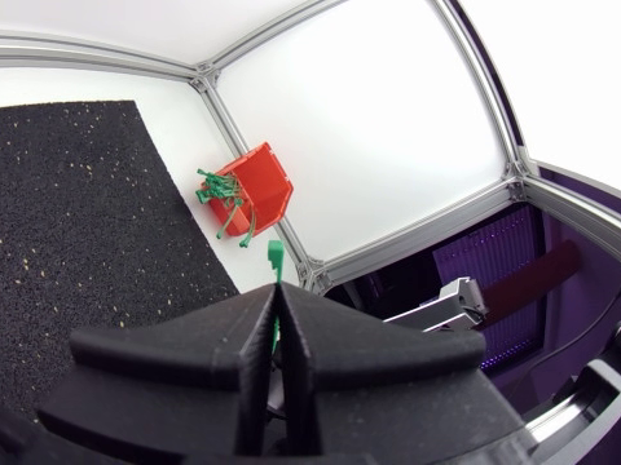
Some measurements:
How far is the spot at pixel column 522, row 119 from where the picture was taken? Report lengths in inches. ~24.1 inches.
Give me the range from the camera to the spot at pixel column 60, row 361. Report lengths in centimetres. ~18.2 centimetres.
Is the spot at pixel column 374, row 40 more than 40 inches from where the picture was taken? No.
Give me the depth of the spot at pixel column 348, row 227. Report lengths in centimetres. ~88.5 centimetres.
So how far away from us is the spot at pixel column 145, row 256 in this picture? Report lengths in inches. ~13.9 inches.
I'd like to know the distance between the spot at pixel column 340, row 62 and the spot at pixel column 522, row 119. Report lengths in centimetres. ~53.9 centimetres.
